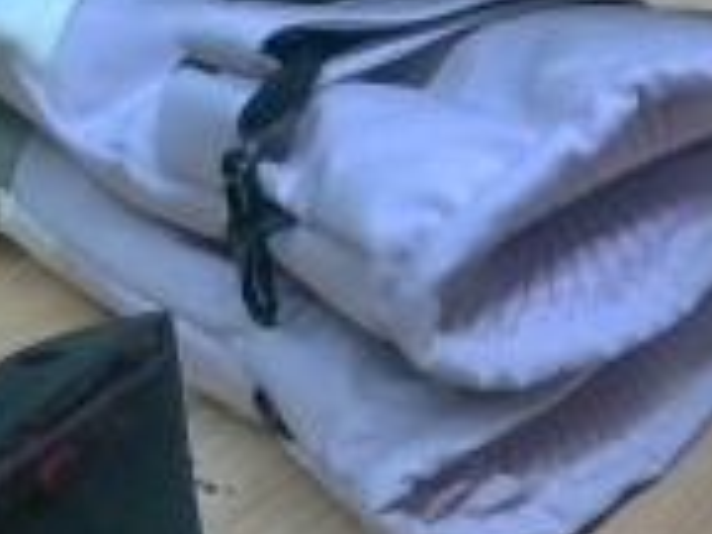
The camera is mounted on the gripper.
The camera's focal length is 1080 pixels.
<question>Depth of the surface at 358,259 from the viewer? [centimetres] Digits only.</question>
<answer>15.3</answer>
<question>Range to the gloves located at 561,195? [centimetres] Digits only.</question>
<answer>14.9</answer>
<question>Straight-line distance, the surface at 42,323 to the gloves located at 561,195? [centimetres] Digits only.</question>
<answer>13.2</answer>
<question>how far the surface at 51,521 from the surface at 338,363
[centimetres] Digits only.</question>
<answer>9.5</answer>
